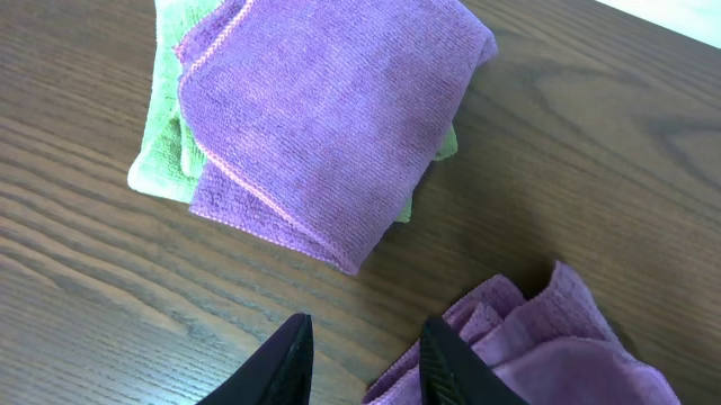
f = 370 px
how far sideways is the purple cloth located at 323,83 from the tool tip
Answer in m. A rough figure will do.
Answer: 0.02 m left.
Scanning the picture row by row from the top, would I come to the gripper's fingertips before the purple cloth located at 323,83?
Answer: No.
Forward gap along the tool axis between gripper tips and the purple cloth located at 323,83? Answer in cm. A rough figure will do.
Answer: 11 cm.
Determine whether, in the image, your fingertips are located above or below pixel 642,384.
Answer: Above.
